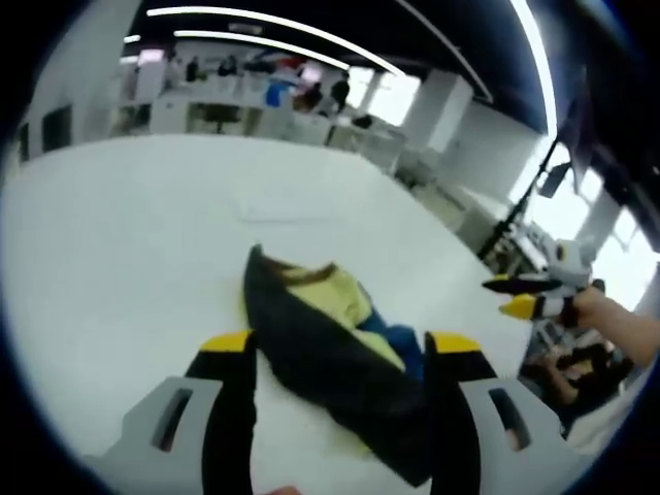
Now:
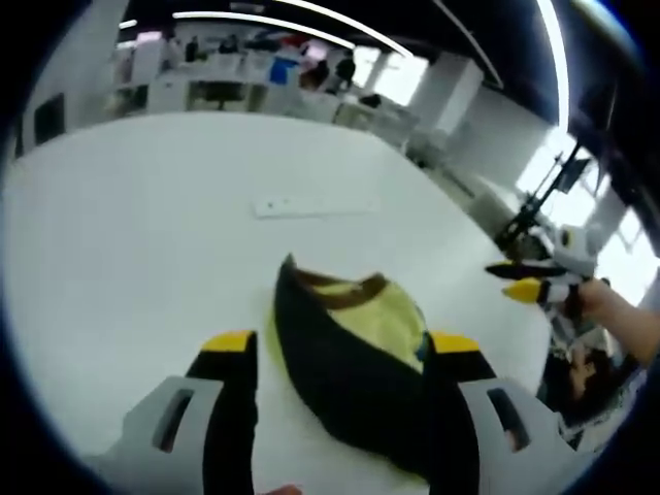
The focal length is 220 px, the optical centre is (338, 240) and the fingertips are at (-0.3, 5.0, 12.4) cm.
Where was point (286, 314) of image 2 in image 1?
[254, 295]
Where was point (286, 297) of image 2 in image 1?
[255, 280]
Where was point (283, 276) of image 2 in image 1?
[251, 264]
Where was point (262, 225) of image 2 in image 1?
[245, 226]
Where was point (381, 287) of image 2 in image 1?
[333, 272]
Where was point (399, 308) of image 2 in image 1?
[348, 290]
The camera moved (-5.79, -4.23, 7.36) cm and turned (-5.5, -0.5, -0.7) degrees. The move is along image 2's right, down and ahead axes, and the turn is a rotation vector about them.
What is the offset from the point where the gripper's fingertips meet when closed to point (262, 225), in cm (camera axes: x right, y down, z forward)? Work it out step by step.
Match in image 1: (245, 226)
Lens distortion: small
Without the rotation = (245, 226) rotated by (5.5, 0.5, 0.7) degrees = (247, 204)
Shift in y = 204 − 225 = -21 px
Pixels from centre = 204 − 240 = -36 px
Depth = (focal length × move down − pixels from centre × move ahead) / shift = (220 × (-4.23) − (-36) × 7.36) / (-21) = (-930.6 − (-264.96)) / (-21) = -665.64 / (-21) = 31.7 cm
Right of the camera ≈ -11.5 cm
Down from the camera ≈ -2.4 cm
Offset = (right, down, depth) − fingertips = (-11.5, -2.4, 31.7) − (-0.3, 5.0, 12.4) = (-11.2, -7.4, 19.3) cm
Between the fingers? no
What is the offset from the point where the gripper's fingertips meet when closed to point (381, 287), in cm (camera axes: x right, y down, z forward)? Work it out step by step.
Match in image 1: (333, 272)
Lens distortion: small
Without the rotation = (333, 272) rotated by (5.5, 0.5, 0.7) degrees = (335, 251)
Shift in x = 335 − 381 = -46 px
Pixels from centre = 335 − 338 = -3 px
Depth = (focal length × move right − pixels from centre × move ahead) / shift = (220 × (-5.79) − (-3) × 7.36) / (-46) = (-1273.8 − (-22.08)) / (-46) = -1251.72 / (-46) = 27.2 cm
Right of the camera = (x − centre x) × depth / focal length = (381 − 338) × 27.2 / 220 = 5.3 cm
Down from the camera = (y − centre y) × depth / focal length = (287 − 240) × 27.2 / 220 = 5.8 cm
Offset = (right, down, depth) − fingertips = (5.3, 5.8, 27.2) − (-0.3, 5.0, 12.4) = (5.6, 0.8, 14.8) cm
Between the fingers? no
